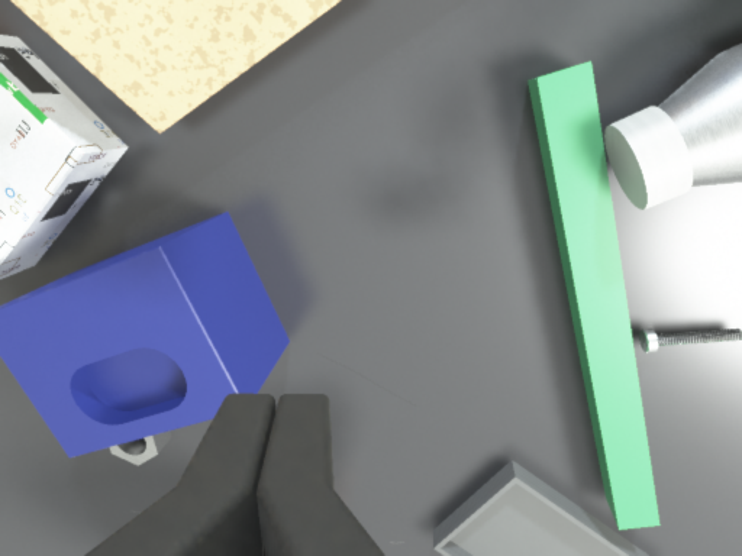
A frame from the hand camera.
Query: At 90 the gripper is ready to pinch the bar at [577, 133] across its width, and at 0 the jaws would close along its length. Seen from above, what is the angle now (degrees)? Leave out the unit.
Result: 72
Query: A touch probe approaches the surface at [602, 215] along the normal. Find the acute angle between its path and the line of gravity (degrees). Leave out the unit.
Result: 0
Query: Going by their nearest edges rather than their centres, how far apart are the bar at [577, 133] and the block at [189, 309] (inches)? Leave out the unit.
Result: 5
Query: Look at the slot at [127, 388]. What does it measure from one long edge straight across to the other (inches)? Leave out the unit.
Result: 1
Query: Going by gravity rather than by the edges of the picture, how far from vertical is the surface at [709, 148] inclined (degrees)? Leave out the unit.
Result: 71
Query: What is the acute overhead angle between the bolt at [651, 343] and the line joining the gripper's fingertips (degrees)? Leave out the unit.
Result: 10
